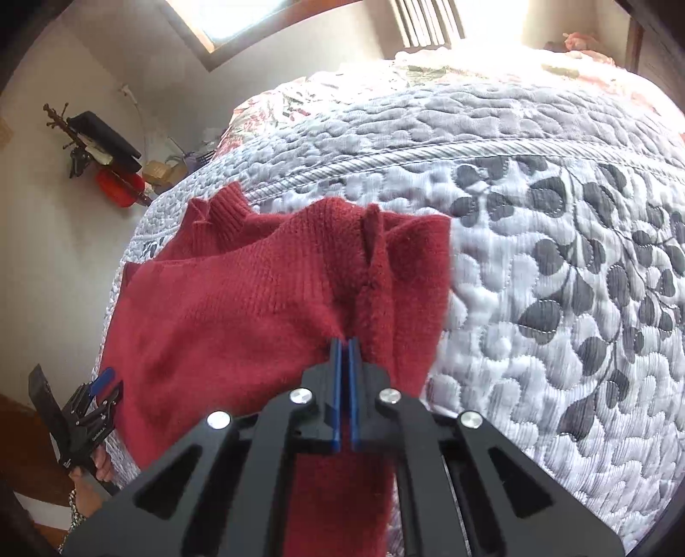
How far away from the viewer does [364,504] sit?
103 millimetres

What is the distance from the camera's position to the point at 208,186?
34.8 centimetres

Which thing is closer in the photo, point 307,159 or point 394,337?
point 394,337

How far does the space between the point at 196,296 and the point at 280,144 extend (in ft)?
0.613

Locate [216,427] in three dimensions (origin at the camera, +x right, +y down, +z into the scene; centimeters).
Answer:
(-3.7, 4.3, 6.1)

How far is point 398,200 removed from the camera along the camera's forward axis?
0.163 m

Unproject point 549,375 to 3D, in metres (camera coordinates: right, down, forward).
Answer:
(0.104, 0.048, 0.098)

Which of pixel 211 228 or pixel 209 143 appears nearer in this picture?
pixel 211 228

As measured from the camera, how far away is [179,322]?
20.9cm

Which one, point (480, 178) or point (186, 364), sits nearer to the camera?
point (480, 178)

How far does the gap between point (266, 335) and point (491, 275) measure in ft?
0.449

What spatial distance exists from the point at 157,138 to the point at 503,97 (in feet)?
9.276

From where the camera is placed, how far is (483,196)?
0.435 ft

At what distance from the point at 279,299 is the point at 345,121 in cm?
17.8

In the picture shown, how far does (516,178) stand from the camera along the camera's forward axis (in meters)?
0.124

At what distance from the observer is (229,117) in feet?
5.647

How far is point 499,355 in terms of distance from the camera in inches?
4.43

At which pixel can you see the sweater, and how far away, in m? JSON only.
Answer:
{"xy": [240, 326], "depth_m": 0.174}
